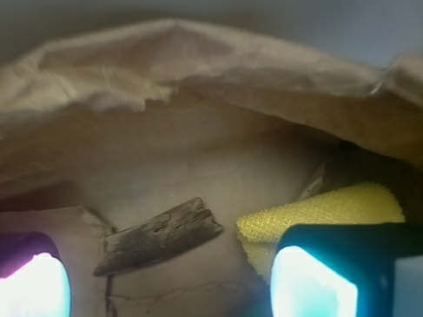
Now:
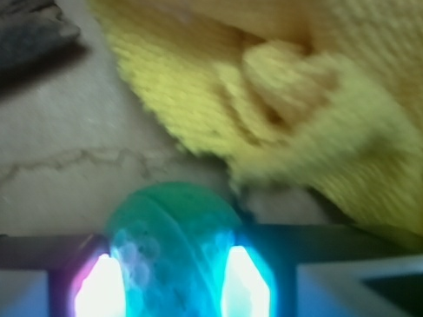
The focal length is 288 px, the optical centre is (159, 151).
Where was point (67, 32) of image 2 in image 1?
[217, 229]
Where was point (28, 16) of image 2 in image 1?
[200, 223]
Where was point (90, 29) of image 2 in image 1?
[223, 220]
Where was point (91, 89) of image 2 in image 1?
[223, 251]
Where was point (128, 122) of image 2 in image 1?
[241, 268]
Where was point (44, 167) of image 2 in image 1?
[199, 290]
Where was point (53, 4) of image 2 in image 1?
[210, 214]
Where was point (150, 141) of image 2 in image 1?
[252, 279]
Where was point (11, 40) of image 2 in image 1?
[193, 234]
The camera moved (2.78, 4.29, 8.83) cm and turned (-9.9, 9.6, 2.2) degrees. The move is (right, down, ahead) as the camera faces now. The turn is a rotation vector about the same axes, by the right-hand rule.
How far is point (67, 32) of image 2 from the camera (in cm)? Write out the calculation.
Same point in image 1: (217, 229)
Lens distortion: small
With the camera's turn undone = (217, 229) rotated by (9.9, -9.6, -2.2) degrees = (169, 175)
Disparity in y = 175 - 32 = 143 px
Pixels from centre = 175 - 151 = 24 px
Depth = (focal length × move down - pixels from centre × move ahead) / disparity = (288 × 4.29 - 24 × 8.83) / 143 = (1235.52 - 211.92) / 143 = 1023.6 / 143 = 7.2 cm
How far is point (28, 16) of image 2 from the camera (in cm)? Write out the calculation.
Same point in image 1: (200, 223)
Lens distortion: too large to triangulate
Estimated depth ≈ 6.7 cm
